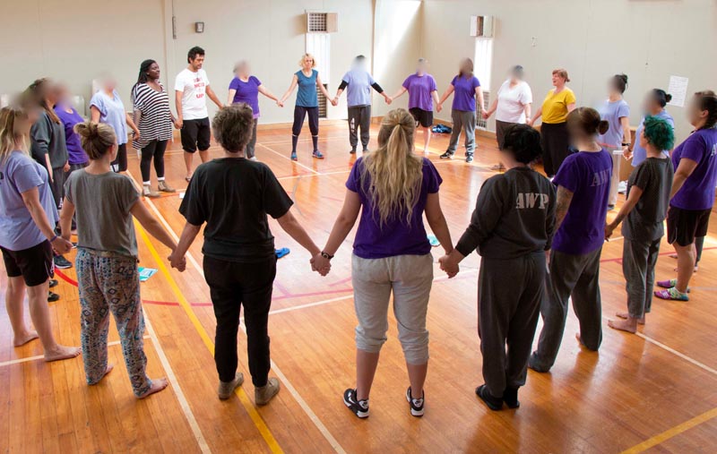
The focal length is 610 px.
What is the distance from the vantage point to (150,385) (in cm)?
370

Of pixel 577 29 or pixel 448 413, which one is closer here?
pixel 448 413

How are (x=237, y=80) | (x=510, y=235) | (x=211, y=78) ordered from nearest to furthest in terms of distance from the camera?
(x=510, y=235), (x=237, y=80), (x=211, y=78)

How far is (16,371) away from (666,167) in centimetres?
450

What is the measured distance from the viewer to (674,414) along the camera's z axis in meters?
3.62

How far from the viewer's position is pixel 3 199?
370cm

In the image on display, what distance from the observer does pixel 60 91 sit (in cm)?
566

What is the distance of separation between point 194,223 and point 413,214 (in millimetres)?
1152

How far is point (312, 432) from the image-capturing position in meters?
3.38

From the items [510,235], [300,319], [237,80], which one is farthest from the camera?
[237,80]

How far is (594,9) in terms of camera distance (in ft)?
33.8

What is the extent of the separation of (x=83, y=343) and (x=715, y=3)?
8.99 metres

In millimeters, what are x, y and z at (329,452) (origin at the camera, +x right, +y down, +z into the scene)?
(-153, 1184, 3213)

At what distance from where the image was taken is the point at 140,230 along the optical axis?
23.0ft

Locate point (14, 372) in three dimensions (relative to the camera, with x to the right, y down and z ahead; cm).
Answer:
(-221, 93, 394)

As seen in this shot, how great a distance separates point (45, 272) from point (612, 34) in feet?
30.7

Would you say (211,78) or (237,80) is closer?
(237,80)

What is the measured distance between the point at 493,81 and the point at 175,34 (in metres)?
6.58

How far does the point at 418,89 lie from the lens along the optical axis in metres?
10.8

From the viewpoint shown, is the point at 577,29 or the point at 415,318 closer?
the point at 415,318

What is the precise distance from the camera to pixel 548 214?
328 cm

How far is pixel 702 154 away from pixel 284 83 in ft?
34.0

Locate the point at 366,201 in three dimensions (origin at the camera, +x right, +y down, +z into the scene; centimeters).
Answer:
(4, -13, 309)
